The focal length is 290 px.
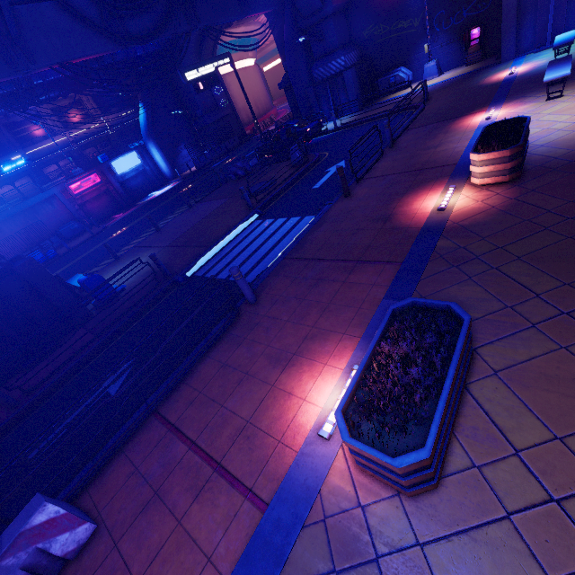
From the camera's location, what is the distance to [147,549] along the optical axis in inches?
148

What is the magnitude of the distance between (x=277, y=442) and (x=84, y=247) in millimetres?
26669

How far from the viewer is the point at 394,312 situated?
421cm

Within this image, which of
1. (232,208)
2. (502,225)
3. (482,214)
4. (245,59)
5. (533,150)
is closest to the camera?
(502,225)

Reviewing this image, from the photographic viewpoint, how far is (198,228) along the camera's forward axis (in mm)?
14406

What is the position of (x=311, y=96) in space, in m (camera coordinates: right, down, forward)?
(1.94, -15.55, 23.42)

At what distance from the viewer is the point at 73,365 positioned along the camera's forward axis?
8.44 m

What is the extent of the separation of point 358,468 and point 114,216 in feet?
116

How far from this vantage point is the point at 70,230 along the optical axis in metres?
28.7

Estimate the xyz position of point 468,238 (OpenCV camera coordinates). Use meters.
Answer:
(3.77, -1.02, 5.98)

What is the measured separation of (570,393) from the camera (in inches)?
129

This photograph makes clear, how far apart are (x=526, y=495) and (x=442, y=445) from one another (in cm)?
83

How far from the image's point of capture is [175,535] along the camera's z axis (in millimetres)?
3750

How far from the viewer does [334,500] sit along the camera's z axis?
3.37 metres

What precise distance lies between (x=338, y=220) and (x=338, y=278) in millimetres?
3038

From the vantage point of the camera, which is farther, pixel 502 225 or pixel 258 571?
pixel 502 225

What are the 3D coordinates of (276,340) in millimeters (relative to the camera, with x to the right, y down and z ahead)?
(-229, 1090, 5863)

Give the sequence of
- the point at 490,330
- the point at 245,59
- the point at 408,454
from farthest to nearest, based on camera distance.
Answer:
the point at 245,59 → the point at 490,330 → the point at 408,454

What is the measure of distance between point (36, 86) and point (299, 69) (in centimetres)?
2154

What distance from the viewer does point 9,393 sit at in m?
8.60

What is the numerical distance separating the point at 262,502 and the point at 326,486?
859mm

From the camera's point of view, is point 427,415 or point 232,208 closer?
point 427,415

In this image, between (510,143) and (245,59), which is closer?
(510,143)
